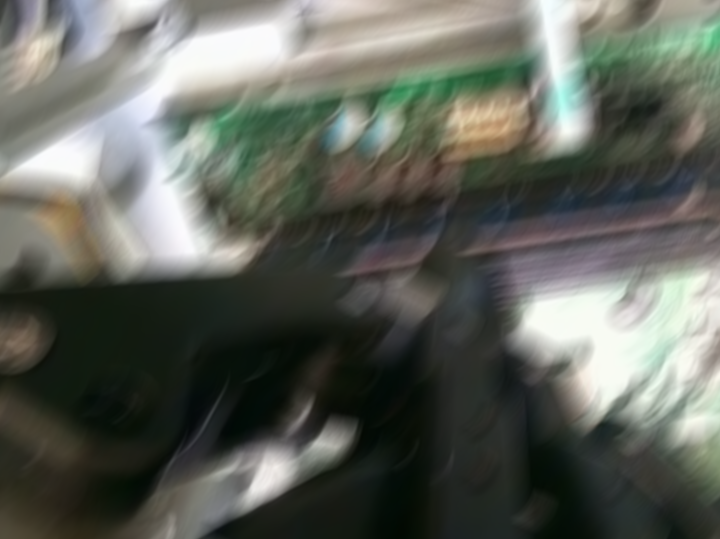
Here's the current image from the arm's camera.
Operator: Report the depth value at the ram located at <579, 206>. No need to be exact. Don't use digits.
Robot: one hundred seventy-four millimetres
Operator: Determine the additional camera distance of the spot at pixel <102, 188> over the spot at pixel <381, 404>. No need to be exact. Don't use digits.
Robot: one hundred eleven millimetres
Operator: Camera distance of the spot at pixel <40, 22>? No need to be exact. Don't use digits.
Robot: one hundred eighty-seven millimetres
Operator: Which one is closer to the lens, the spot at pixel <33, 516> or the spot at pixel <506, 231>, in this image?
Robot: the spot at pixel <33, 516>
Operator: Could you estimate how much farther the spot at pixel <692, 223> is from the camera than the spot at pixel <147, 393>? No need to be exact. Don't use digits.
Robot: one hundred nineteen millimetres
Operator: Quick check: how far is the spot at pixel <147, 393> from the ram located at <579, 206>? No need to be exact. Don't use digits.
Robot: one hundred twenty-nine millimetres
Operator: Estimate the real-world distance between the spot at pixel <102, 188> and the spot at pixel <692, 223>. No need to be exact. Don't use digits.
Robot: one hundred seventy-five millimetres
